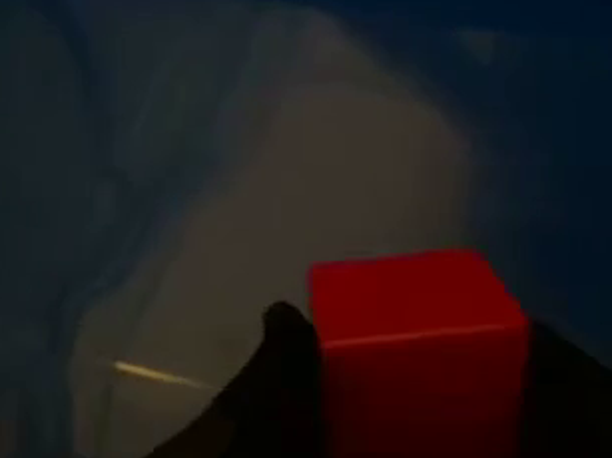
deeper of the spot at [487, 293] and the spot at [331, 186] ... the spot at [331, 186]
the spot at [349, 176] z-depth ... 6.1 inches
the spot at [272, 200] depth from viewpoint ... 6.1 inches
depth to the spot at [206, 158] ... 6.1 inches
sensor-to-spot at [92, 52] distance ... 6.5 inches
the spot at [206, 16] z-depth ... 6.7 inches
